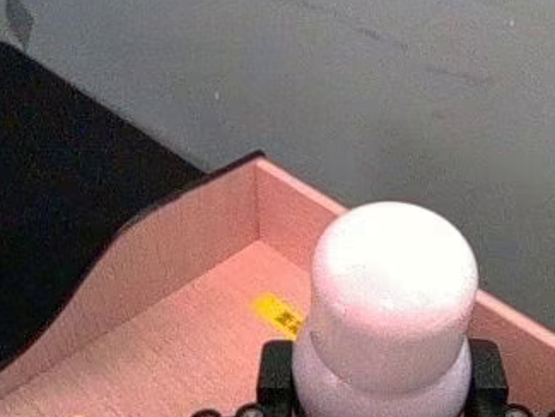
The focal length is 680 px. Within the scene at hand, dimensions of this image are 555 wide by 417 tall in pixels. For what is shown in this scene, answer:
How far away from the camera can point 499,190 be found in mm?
362

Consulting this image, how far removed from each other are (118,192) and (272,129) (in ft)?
0.502

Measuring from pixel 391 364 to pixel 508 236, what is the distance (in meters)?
0.266

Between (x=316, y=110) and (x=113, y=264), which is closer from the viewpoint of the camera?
(x=113, y=264)

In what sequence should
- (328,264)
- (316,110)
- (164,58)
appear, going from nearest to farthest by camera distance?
1. (328,264)
2. (316,110)
3. (164,58)

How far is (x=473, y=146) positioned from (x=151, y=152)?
1.095 feet

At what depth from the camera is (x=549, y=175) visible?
1.090 ft

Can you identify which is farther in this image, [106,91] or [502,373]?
[106,91]

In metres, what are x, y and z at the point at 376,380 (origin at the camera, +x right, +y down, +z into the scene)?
(0.020, 0.034, 0.135)

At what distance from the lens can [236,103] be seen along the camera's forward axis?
51.3cm

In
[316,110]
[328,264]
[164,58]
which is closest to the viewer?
[328,264]

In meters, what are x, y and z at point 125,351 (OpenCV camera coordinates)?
(-0.070, 0.066, 0.327)

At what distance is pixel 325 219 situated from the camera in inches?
12.84

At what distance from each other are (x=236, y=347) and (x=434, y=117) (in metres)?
0.164

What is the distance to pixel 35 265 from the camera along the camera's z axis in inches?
19.90

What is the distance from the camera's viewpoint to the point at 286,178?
0.341 meters

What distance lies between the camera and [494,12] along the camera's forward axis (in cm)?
31.0

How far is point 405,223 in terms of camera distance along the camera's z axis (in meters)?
0.137

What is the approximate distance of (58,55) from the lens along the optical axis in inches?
28.26

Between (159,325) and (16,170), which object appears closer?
(159,325)

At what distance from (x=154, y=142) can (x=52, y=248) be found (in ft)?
0.482

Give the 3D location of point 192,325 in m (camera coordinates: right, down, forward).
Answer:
(-0.041, 0.056, 0.338)

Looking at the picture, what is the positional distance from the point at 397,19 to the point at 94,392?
23.8 cm
